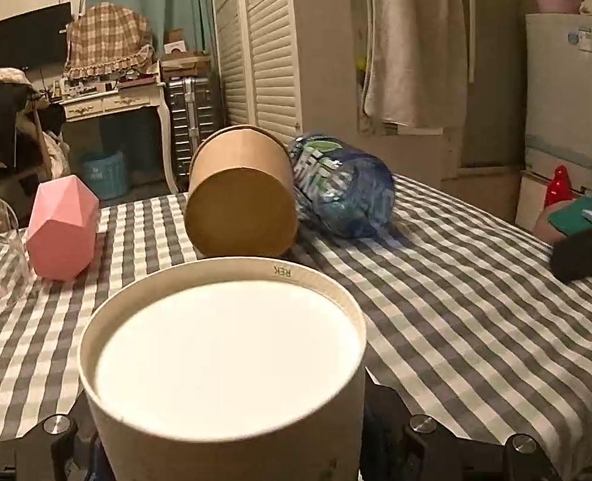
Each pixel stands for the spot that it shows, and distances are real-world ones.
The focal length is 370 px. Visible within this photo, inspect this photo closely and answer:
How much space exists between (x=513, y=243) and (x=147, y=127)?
96.40 inches

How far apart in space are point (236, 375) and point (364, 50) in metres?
1.299

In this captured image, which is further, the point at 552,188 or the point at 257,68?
the point at 257,68

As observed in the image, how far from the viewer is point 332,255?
0.266 metres

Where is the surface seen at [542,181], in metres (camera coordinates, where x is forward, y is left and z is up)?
(1.495, -1.216, 0.296)

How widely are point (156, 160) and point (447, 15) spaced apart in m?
2.027

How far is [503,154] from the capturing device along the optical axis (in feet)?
5.126

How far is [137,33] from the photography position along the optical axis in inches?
80.03

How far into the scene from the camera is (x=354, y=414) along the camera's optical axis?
0.215 ft

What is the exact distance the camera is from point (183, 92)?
6.607ft

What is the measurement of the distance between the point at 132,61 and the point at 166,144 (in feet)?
2.123

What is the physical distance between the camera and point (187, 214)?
0.230 metres

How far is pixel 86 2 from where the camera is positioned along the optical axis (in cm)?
190.4

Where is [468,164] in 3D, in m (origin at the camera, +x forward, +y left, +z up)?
(1.507, -0.782, 0.341)

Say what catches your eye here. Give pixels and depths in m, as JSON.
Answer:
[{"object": "white leaf-printed paper cup", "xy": [227, 413], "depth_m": 0.052}]

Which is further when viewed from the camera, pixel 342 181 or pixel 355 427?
pixel 342 181

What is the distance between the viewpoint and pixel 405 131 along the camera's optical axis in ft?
4.258

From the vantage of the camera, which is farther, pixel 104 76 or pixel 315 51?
pixel 104 76
